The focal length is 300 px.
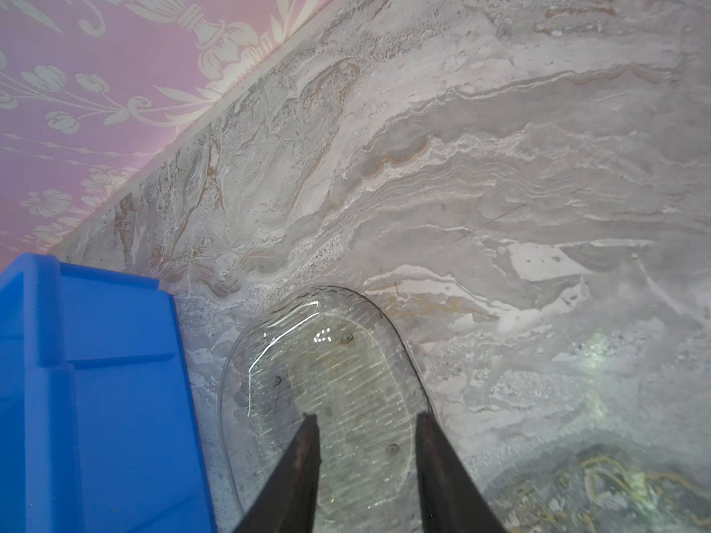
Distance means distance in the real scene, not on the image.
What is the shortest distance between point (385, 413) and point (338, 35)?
10.68 inches

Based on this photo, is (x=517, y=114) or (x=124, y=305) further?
(x=124, y=305)

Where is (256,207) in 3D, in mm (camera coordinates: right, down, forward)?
(-83, -47, 255)

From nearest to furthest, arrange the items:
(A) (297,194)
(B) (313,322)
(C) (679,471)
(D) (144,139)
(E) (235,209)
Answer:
(C) (679,471) < (B) (313,322) < (A) (297,194) < (E) (235,209) < (D) (144,139)

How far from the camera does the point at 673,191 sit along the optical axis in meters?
0.139

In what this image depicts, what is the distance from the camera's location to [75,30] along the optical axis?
23.6 centimetres

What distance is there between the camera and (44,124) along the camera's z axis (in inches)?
11.29

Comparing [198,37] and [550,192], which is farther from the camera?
[198,37]

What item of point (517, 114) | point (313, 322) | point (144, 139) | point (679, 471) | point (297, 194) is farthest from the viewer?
point (144, 139)

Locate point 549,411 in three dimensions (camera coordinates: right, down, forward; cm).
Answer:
(9.8, 6.8, 14.8)

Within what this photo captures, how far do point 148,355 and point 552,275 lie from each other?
0.900ft

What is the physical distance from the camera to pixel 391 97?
21.5 centimetres

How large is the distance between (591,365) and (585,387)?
0.035 feet

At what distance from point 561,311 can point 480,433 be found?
0.242 feet

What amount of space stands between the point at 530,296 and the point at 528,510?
3.87 inches

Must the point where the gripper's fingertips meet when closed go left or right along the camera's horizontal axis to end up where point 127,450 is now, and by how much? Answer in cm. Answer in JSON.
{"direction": "left", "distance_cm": 14.0}

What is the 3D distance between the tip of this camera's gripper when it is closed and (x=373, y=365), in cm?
9.6

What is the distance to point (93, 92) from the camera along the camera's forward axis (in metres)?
0.277

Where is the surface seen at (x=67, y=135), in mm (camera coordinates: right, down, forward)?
(-282, -121, 302)

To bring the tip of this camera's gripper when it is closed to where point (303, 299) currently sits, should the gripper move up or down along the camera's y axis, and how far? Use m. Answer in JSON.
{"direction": "up", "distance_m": 0.026}

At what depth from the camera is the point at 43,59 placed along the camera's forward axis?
0.804ft

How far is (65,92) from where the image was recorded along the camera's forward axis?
27.0 centimetres

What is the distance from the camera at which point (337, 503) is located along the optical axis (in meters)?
0.188

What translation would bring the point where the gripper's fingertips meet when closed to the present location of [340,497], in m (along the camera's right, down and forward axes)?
(-0.011, 0.084, 0.092)

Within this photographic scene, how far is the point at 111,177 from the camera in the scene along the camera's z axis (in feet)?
1.185

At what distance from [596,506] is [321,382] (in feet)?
0.502
